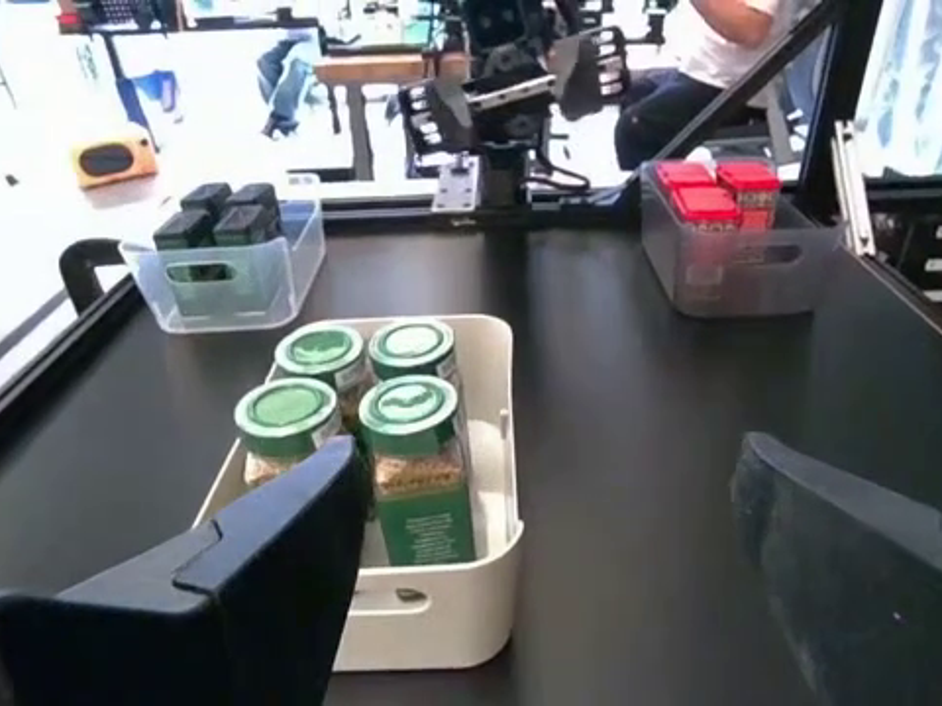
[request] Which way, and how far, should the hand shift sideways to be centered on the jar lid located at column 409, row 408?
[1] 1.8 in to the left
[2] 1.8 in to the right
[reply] [1] 1.8 in to the left
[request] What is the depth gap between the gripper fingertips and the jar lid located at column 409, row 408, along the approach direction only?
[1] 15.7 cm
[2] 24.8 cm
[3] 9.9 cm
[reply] [1] 15.7 cm
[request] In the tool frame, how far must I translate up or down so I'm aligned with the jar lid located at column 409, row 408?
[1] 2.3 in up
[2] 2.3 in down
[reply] [2] 2.3 in down
